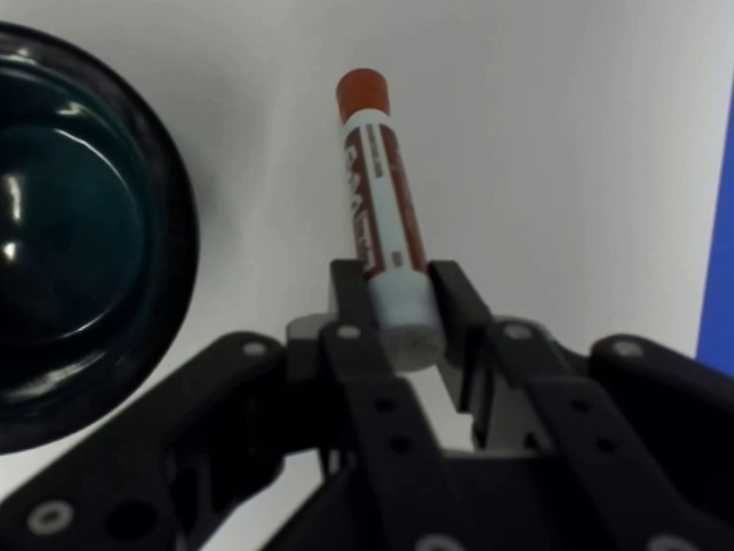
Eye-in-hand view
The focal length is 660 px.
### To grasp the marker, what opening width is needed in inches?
0.7 inches

